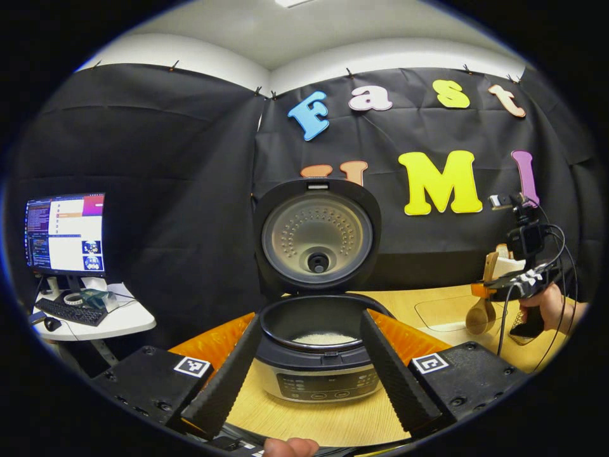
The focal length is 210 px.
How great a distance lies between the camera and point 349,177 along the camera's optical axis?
809mm

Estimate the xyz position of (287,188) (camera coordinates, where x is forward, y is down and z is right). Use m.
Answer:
(0.285, -0.065, -0.024)

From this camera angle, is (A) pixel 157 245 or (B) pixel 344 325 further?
(A) pixel 157 245

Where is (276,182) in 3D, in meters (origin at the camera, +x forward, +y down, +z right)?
(0.940, -0.251, -0.137)

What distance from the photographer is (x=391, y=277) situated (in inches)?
28.10

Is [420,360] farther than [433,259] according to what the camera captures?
No

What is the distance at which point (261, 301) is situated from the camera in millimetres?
955

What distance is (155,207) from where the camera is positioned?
65.9cm

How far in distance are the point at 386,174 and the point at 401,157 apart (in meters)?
0.107

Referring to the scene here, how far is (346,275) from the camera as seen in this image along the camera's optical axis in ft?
1.213

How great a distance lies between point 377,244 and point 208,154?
2.847ft

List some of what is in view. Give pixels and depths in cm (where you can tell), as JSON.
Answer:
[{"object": "wooden spoon", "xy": [481, 315]}, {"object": "monitor", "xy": [66, 231]}, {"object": "pot", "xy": [323, 338], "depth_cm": 35.1}, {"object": "rice cooker", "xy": [317, 374], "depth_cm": 15.6}]

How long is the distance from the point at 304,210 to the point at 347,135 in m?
0.699

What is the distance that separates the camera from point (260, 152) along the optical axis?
98.1 centimetres

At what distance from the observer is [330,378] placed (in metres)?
0.158

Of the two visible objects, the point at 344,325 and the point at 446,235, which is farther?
the point at 446,235

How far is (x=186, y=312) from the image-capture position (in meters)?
0.705

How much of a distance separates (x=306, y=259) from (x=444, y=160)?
68.2cm
